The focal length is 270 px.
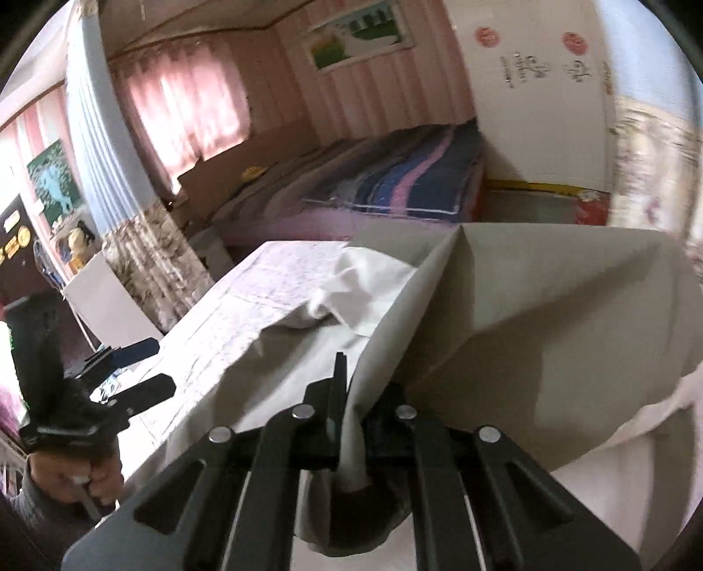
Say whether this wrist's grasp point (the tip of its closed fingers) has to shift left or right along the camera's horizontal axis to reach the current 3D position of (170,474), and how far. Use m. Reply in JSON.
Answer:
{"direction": "left", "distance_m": 0.050}

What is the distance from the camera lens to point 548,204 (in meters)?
1.658

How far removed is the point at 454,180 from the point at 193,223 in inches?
86.23

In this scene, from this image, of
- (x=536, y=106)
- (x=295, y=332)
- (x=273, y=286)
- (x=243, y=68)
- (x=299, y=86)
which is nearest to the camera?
(x=295, y=332)

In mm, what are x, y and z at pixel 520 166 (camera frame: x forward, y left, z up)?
(1835, -1452, 1059)

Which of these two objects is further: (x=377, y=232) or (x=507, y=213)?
(x=507, y=213)

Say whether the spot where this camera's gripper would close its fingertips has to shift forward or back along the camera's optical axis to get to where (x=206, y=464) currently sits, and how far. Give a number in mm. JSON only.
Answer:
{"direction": "back", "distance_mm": 75}

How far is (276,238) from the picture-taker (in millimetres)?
1791

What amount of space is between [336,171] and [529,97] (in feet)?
5.585

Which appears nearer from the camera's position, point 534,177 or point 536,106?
point 536,106

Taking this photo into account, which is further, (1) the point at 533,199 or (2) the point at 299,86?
(2) the point at 299,86

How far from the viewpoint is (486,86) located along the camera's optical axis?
1523 millimetres

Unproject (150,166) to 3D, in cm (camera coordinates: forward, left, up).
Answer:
(169.2, 177.5, 107.3)

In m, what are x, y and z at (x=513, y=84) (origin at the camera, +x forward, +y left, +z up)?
(1.378, -1.272, 1.614)

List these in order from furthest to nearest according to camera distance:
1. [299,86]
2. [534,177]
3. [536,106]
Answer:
[299,86], [534,177], [536,106]

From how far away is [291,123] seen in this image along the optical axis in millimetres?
2934

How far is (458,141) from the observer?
65.50 inches

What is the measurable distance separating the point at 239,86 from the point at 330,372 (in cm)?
324.5

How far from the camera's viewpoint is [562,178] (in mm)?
1653

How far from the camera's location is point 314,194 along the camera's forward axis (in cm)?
148.8

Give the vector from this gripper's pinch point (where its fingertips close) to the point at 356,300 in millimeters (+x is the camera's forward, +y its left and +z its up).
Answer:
(192, -4, 23)

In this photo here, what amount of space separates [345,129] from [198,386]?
11.321ft

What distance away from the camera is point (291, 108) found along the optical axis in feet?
9.540

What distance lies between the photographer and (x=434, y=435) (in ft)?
0.227

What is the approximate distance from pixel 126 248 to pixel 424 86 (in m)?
2.997

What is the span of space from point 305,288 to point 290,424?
1.126ft

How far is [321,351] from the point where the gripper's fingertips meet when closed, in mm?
178
